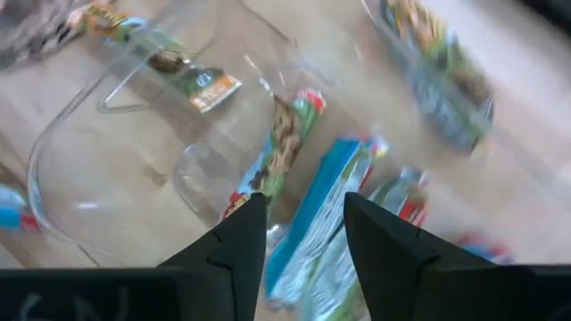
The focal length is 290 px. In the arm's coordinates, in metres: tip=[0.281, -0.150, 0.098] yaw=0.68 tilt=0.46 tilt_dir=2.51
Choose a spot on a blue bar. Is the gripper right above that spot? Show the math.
Blue bar: at (314, 209)
Where the gripper would land: (315, 197)
Gap right in the image: about 0.000 m
Gap up in the image: about -0.008 m
Image right, in the arm's axes = (cos(yaw), sin(yaw)) = (cos(0.68), sin(0.68)) = (0.778, 0.629)
Image up, in the arm's axes = (-sin(yaw), cos(yaw)) = (-0.629, 0.778)
Move = gap right * image right + gap up * image up = 0.000 * (0.778, 0.629) + (-0.008) * (-0.629, 0.778) = (0.005, -0.006) m
Target = tip + move = (0.281, -0.150) + (0.005, -0.006) = (0.286, -0.156) m
Distance to move = sqrt(0.005^2 + (-0.006)^2) = 0.008 m
Lined up (within 0.02 m)? 0.008 < 0.02, so yes
